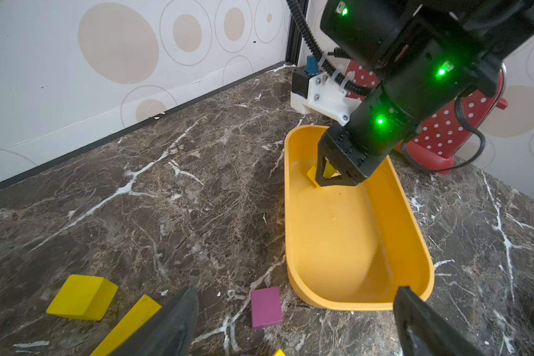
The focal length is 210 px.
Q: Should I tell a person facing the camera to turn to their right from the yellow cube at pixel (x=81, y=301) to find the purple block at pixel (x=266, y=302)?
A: No.
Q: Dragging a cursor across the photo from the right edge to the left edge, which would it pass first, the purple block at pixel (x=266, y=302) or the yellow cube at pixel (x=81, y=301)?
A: The purple block.
